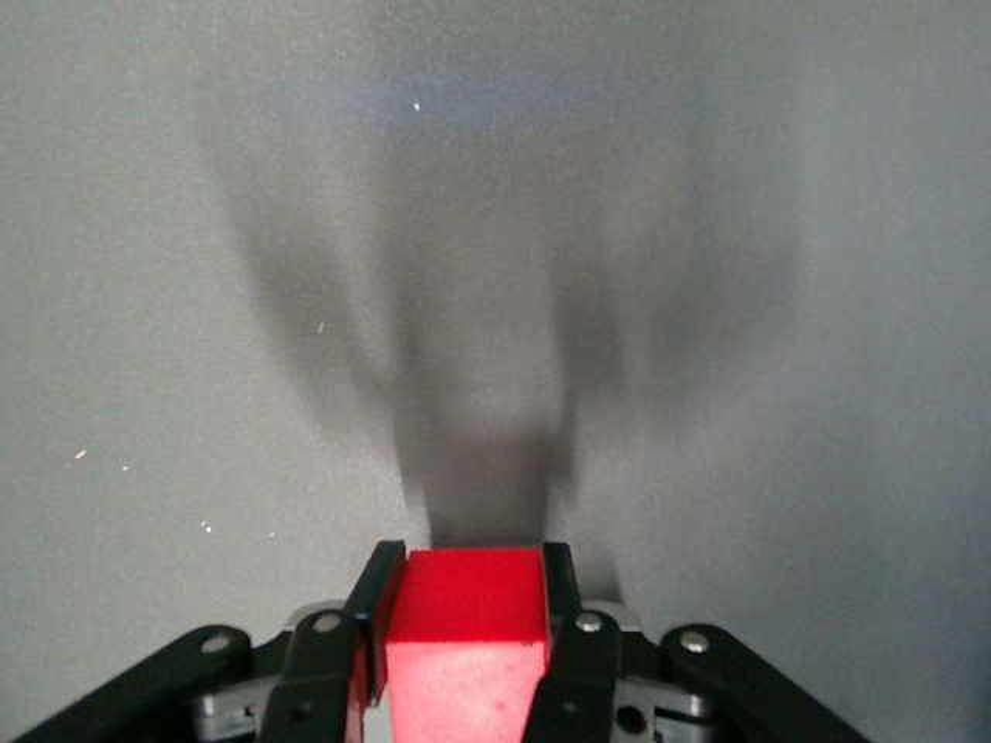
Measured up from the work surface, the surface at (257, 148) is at 0.0 inches.
